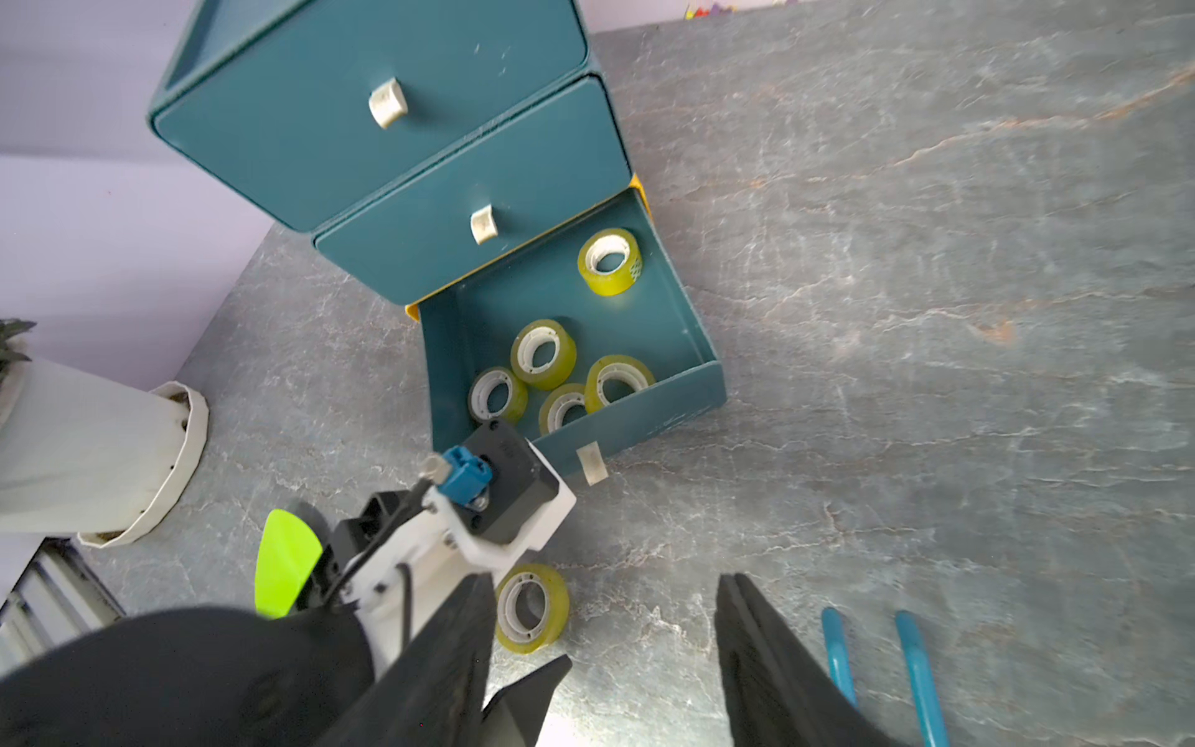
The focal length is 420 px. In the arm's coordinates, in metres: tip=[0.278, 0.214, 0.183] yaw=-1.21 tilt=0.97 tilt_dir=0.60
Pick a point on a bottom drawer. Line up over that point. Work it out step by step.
Bottom drawer: at (645, 322)
Where the gripper would land: (700, 594)
Error right in the image ≈ -0.023 m
Error up in the image ≈ 0.170 m
Image right, in the arm's axes = (cos(yaw), sin(yaw)) = (cos(-1.21), sin(-1.21)) = (0.353, -0.936)
Image up, in the arm's axes = (-sin(yaw), cos(yaw)) = (0.936, 0.353)
Move = error right × image right + error up × image up = -0.023 × (0.353, -0.936) + 0.170 × (0.936, 0.353) = (0.151, 0.082) m
Target = tip + move = (0.278, 0.214) + (0.151, 0.082) = (0.429, 0.296) m
Length of the move = √(0.151² + 0.082²) = 0.172 m
Already lined up (within 0.02 m)? 0.172 ≥ 0.02, so no
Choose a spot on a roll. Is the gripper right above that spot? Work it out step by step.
Roll: at (607, 242)
Where the gripper would land: (700, 594)
Error right in the image ≈ -0.047 m
Error up in the image ≈ 0.235 m
Image right, in the arm's axes = (cos(yaw), sin(yaw)) = (cos(-1.21), sin(-1.21)) = (0.353, -0.936)
Image up, in the arm's axes = (-sin(yaw), cos(yaw)) = (0.936, 0.353)
Move = error right × image right + error up × image up = -0.047 × (0.353, -0.936) + 0.235 × (0.936, 0.353) = (0.203, 0.127) m
Target = tip + move = (0.278, 0.214) + (0.203, 0.127) = (0.481, 0.341) m
Length of the move = √(0.203² + 0.127²) = 0.239 m
Lined up (within 0.02 m)? 0.239 ≥ 0.02, so no
